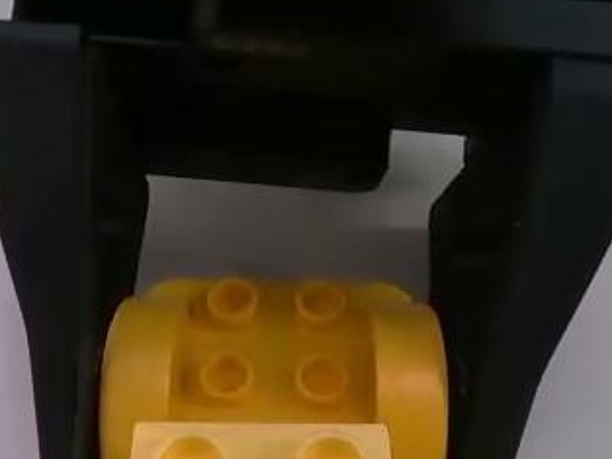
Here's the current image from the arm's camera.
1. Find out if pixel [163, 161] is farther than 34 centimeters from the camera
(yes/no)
no
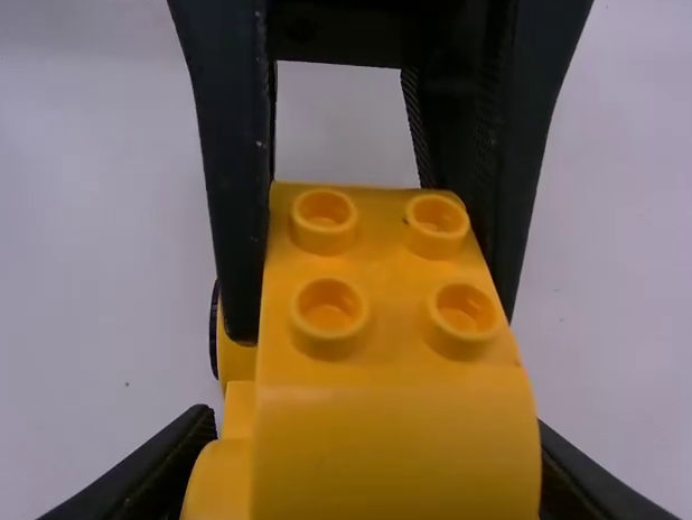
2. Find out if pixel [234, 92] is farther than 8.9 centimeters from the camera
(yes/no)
no
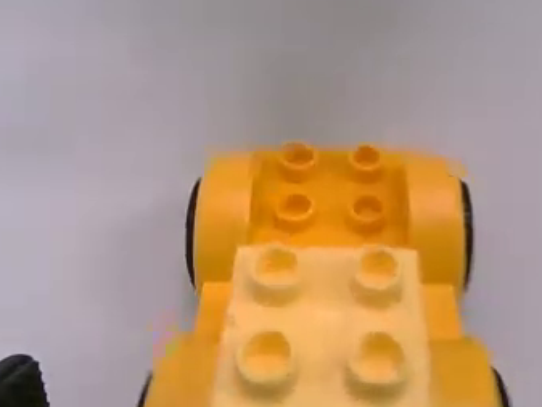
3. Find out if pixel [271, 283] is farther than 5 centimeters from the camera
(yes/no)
yes
